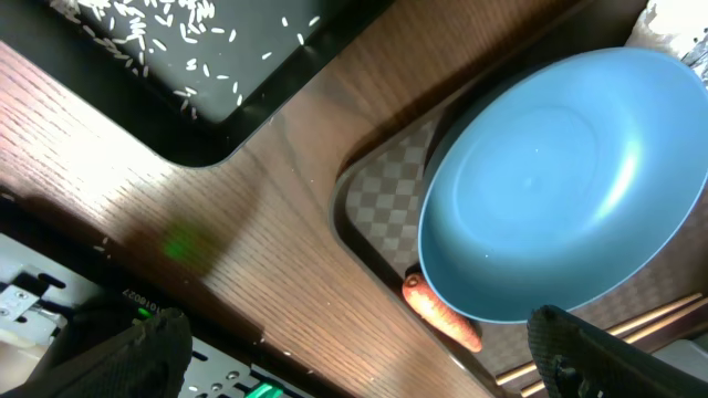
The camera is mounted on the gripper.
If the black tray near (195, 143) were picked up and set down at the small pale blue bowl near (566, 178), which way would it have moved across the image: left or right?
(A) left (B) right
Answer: (B) right
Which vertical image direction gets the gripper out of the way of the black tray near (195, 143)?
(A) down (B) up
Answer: (A) down
